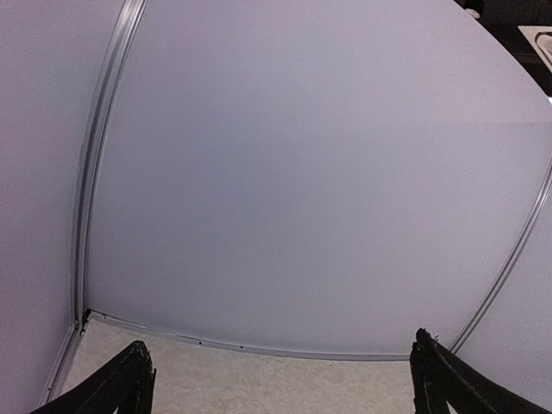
1. In this image, which is closer: pixel (299, 391) or pixel (389, 295)? Answer in a sentence.
Pixel (299, 391) is closer.
2. Pixel (351, 379) — depth? Tell me briefly.
Approximately 67.9 cm.
3. Can you tell how far pixel (475, 348) is from the camera? Answer in a sentence.
The depth is 84.8 cm.
4. How far apart, point to point, are pixel (389, 295) and pixel (89, 188)? Tell me briefly.
Around 72.7 cm.
5. Compute the norm of the vector from pixel (475, 348) to pixel (118, 335). Answer in a sentence.
My estimate is 111.4 cm.
6. How far does the camera sit from pixel (118, 335)? Answer in a sentence.
It's about 55.7 cm away.
7. Estimate the real-world distance between pixel (299, 391) and pixel (351, 379). Answer in a sentence.
My estimate is 16.3 cm.
8. How far back from the lens is pixel (89, 188)? Tell me briefly.
Roughly 46.1 cm.
